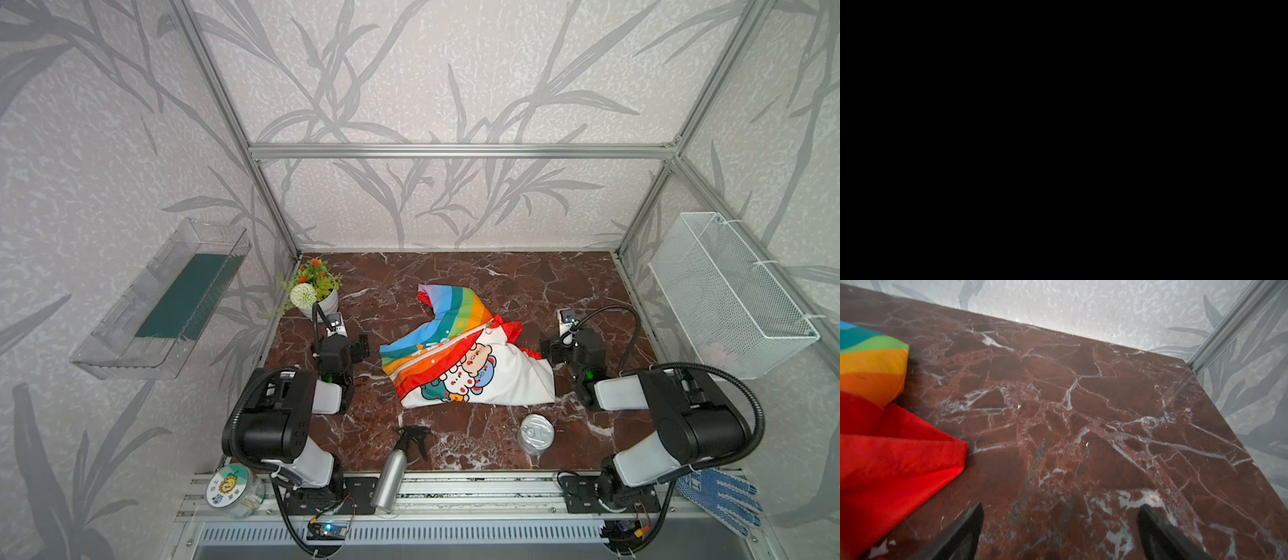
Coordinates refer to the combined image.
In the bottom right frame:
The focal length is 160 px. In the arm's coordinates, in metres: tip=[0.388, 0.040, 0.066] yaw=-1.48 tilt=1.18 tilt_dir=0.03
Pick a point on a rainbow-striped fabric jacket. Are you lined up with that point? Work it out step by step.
Rainbow-striped fabric jacket: at (888, 454)
Where the gripper would land if it went straight down: (1046, 528)
Gap right in the picture ≈ -0.108 m
Gap up in the picture ≈ 0.028 m
Picture right, in the arm's axes = (cos(yaw), sin(yaw)) = (cos(-1.48), sin(-1.48)) = (0.091, -0.996)
Picture up, in the arm's axes = (-sin(yaw), cos(yaw)) = (0.996, 0.091)
Move = gap right * picture right + gap up * picture up = -0.108 * (0.091, -0.996) + 0.028 * (0.996, 0.091) = (0.018, 0.110) m
New position = tip + move = (0.388, 0.040) + (0.018, 0.110) = (0.406, 0.150) m
Distance to move = sqrt(0.018^2 + 0.110^2) = 0.111 m
Lined up (within 0.02 m)? 0.111 >= 0.02, so no
